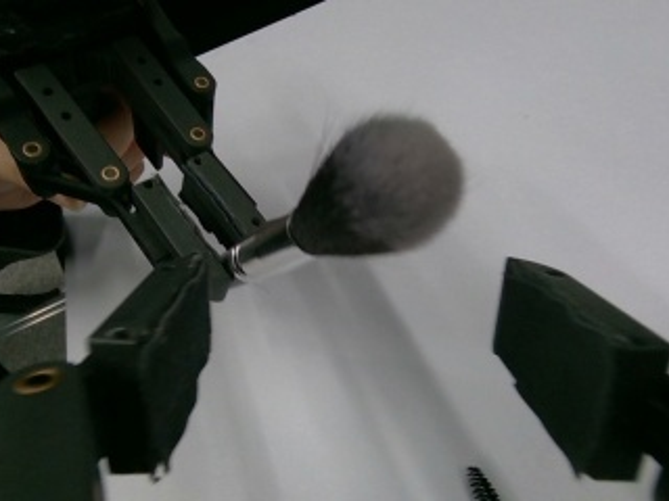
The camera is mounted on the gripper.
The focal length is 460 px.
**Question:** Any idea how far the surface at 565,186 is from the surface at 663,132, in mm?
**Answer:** I get 63 mm.

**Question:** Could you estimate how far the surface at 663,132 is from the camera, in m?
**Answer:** That's 0.251 m.

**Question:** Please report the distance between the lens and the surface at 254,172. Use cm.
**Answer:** Approximately 31.3 cm.

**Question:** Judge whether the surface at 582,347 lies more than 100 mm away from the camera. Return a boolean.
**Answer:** False

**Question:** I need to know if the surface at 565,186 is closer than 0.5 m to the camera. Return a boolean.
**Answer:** True

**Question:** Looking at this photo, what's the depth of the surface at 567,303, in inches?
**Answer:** 3.1 in, roughly.

